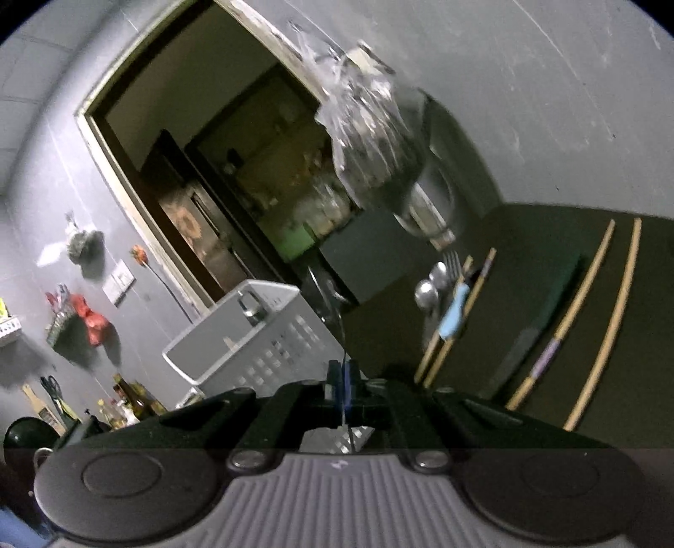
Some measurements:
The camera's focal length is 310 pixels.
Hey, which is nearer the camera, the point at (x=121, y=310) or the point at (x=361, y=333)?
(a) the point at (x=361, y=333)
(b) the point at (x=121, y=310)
a

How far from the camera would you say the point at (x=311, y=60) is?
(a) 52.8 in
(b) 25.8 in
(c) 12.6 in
b

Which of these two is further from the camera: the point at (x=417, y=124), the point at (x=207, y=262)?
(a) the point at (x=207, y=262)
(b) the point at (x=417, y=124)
a

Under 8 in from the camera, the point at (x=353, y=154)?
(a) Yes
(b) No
b

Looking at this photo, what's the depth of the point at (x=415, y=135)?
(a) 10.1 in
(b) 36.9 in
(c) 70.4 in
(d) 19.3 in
d

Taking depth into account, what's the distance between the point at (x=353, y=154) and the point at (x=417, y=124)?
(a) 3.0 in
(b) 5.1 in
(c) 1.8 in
b

